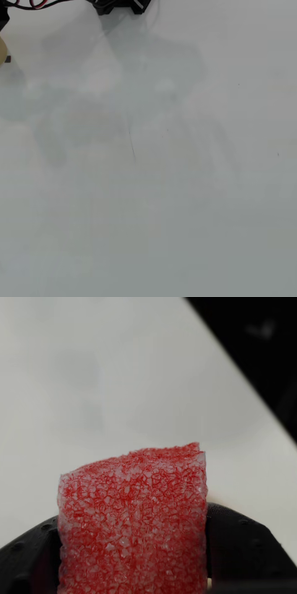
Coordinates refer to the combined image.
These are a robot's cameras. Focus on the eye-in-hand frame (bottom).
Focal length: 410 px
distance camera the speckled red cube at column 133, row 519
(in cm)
Around 10.4 centimetres.
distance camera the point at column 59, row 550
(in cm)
Around 10.9 centimetres.
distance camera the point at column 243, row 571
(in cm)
Around 8.0 centimetres.
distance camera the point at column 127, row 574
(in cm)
Around 10.4 centimetres.
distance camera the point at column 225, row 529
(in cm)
Around 10.0 centimetres.
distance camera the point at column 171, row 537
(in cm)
Around 10.4 centimetres.
